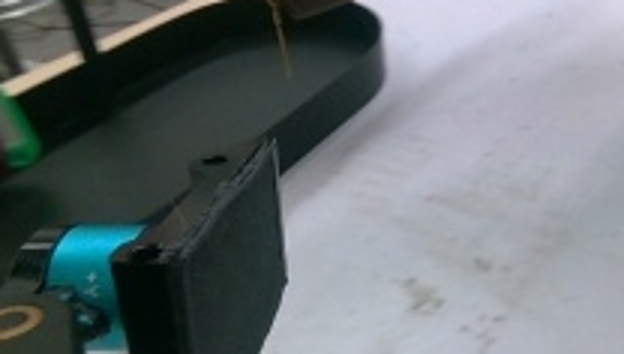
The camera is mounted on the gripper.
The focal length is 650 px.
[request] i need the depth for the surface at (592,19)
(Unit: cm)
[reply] approximately 45.0 cm
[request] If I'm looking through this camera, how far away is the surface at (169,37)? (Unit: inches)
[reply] approximately 18.2 in
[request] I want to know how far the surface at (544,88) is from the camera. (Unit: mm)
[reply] approximately 381 mm
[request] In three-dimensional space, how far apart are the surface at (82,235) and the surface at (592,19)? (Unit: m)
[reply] approximately 0.447 m
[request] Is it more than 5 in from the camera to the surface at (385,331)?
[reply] yes
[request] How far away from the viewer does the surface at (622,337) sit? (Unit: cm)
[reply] approximately 22.7 cm
